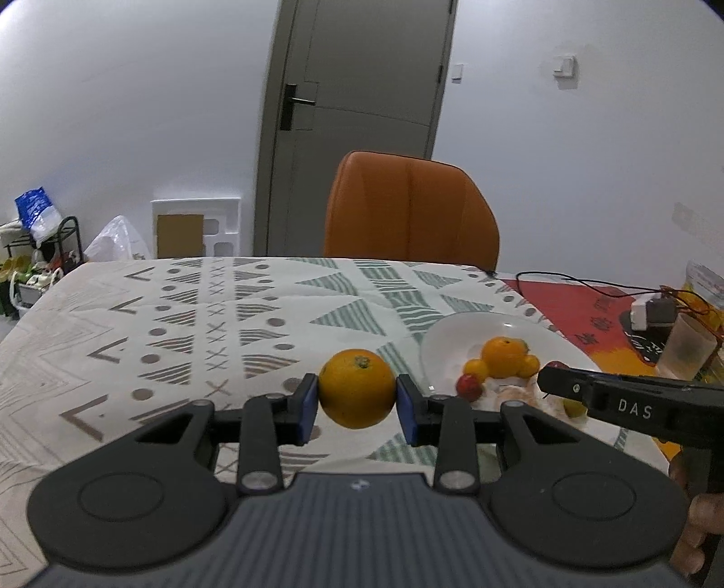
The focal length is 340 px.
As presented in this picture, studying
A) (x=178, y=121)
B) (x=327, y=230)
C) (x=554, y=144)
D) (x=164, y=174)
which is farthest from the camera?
(x=164, y=174)

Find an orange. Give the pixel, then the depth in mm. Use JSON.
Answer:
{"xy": [358, 389], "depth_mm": 135}

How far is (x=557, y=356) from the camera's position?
0.319 metres

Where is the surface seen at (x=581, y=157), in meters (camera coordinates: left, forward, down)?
(-0.688, 0.805, -0.450)

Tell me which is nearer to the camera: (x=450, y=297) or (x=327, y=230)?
(x=450, y=297)

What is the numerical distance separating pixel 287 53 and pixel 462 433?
5.562 ft

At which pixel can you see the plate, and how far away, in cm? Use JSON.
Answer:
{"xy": [462, 330], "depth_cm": 32.9}

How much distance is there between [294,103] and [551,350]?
60.13 inches

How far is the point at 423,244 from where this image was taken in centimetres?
83.2

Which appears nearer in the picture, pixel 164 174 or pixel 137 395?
pixel 137 395

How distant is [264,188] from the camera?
1533 millimetres

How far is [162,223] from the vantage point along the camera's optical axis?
1.405 meters

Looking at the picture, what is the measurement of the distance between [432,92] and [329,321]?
65.17 inches

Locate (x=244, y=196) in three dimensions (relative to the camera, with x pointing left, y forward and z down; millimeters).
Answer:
(562, 1527, -518)

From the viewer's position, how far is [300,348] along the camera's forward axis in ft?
1.009

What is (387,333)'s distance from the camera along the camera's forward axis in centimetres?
35.5

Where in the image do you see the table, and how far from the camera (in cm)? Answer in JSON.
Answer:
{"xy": [181, 317], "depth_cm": 32.3}

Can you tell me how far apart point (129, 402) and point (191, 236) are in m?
1.480

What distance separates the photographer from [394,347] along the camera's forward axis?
0.335 meters

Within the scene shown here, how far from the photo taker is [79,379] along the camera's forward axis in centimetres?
21.1
